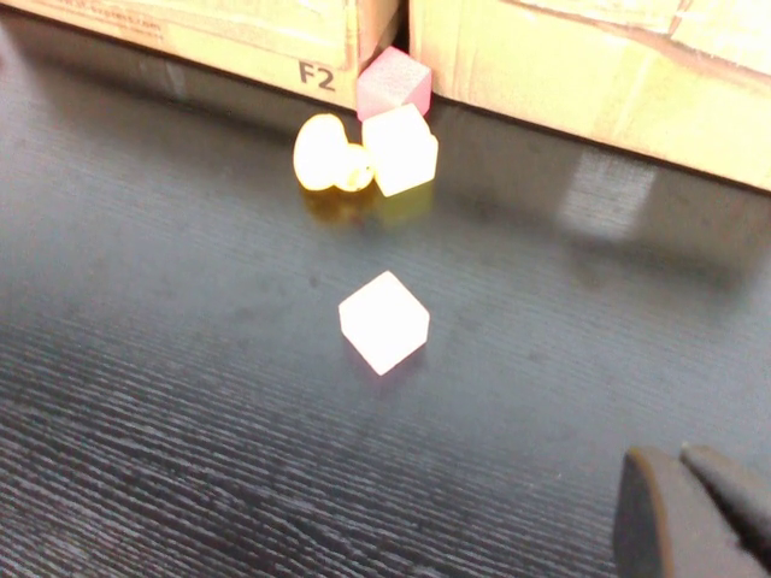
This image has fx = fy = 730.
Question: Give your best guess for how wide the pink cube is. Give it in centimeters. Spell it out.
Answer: Five centimetres.

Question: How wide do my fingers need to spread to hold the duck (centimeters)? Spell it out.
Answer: Five centimetres.

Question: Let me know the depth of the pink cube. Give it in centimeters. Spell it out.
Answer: Forty centimetres.

